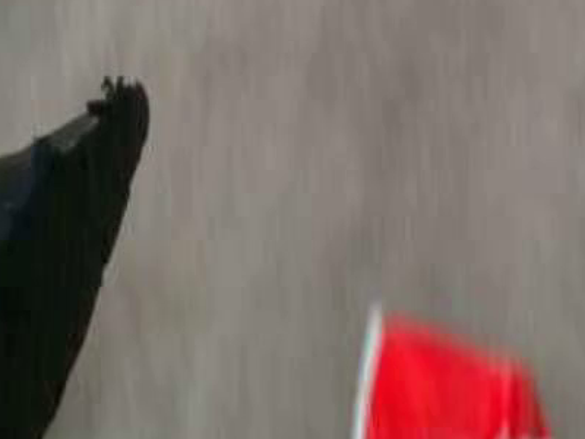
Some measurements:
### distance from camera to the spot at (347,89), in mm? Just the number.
373

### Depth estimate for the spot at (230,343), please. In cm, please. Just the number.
35

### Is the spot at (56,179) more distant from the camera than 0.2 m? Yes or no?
no

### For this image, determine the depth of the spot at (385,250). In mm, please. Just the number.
344

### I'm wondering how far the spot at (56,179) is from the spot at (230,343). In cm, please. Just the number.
26

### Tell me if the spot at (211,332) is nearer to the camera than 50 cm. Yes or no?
yes

